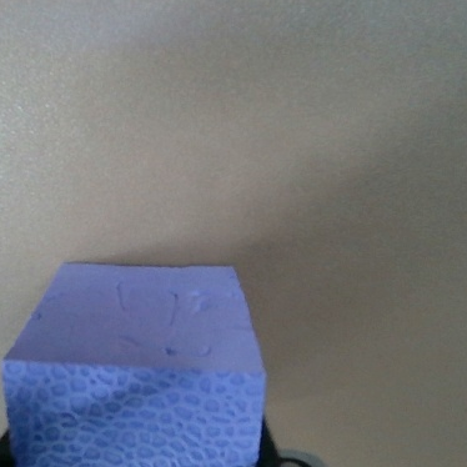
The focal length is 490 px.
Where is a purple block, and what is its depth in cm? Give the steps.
Position in the image: (135, 372)
Opposite edges: (6, 405), (262, 405)
Size in pixels = 262 − 6 = 256 px
Actual size ≈ 6.0 cm
Distance = focal length × actual size / size in pixels = 490 × 6.0 / 256 = 11.5 cm
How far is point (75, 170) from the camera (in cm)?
15.3
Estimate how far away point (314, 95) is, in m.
0.145
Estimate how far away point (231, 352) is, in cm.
11.7
